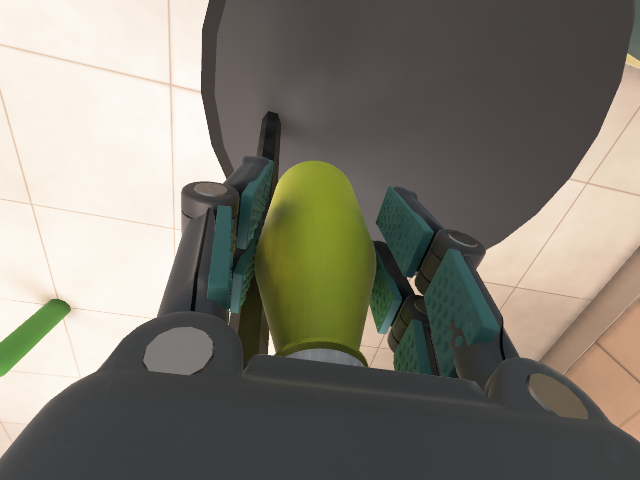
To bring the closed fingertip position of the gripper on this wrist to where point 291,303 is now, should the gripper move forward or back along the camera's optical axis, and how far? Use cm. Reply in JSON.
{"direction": "back", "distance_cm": 3.9}

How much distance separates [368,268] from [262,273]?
0.135 ft

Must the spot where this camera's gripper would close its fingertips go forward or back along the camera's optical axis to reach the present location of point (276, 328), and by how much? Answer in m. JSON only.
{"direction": "back", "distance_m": 0.039}

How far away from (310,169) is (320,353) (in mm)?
121

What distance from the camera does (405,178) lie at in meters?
0.338

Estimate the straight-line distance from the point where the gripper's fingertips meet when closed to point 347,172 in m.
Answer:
0.219

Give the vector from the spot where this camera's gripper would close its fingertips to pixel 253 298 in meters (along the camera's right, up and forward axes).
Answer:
(-0.034, -0.031, 0.014)

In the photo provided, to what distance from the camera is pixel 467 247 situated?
89mm

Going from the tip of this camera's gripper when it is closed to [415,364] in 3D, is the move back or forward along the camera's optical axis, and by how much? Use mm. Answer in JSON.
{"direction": "back", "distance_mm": 43}

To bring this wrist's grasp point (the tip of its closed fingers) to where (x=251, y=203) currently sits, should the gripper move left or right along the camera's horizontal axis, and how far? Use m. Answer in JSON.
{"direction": "left", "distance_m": 0.022}

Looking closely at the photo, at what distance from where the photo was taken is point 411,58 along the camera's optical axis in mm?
279

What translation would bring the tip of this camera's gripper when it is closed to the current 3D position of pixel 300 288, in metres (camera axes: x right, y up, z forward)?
(-0.007, -0.017, -0.037)

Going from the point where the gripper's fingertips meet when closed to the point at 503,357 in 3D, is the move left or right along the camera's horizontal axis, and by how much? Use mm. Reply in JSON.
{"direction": "right", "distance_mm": 37}

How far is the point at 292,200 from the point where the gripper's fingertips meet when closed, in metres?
0.022

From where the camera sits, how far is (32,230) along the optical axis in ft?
2.298

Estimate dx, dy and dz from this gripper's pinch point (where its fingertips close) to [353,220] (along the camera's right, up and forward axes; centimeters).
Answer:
(1.3, 0.7, -0.8)

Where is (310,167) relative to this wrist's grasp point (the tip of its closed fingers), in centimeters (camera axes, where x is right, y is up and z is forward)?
(-0.7, 4.3, 4.5)

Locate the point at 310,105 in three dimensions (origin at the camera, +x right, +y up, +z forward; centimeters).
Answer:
(-1.0, 13.9, 29.6)

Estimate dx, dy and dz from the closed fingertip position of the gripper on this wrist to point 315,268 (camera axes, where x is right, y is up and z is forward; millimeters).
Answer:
(-2, -11, -32)

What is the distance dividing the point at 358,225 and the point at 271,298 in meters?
0.048
